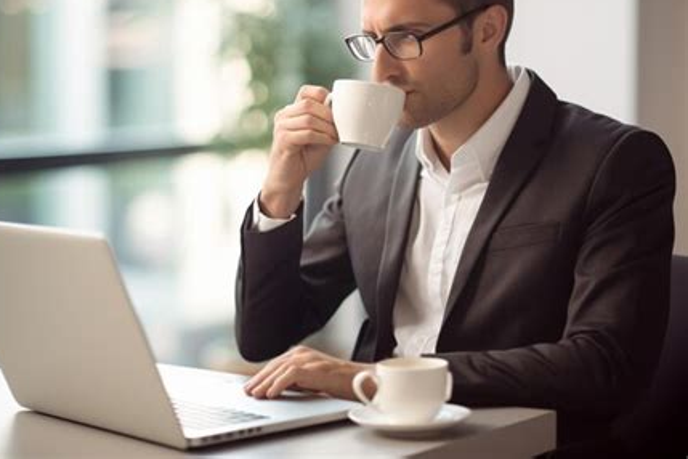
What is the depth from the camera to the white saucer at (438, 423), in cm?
201.1
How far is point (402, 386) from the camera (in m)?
1.997
